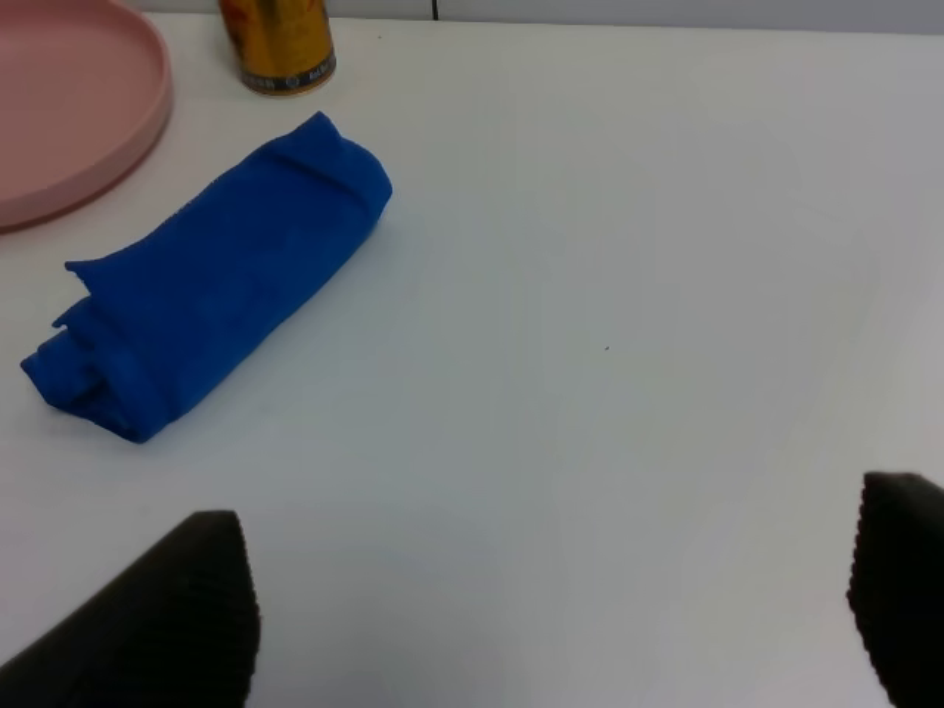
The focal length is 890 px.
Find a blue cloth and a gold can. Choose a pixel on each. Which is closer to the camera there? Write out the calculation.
Blue cloth: pixel (179, 306), depth ≈ 42.1 cm
Gold can: pixel (280, 37), depth ≈ 55.8 cm
Comparison: 42.1 < 55.8
Closer to the camera: blue cloth
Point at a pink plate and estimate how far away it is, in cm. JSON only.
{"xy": [83, 62], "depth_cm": 60.7}
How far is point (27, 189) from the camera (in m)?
0.542
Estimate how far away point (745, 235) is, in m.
0.498
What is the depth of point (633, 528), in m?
0.390
